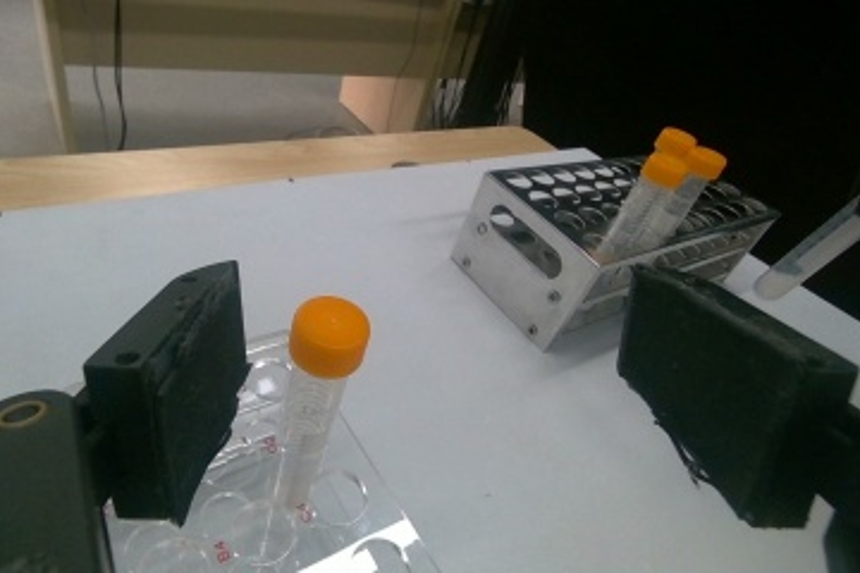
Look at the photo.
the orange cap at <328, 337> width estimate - 0.019 meters
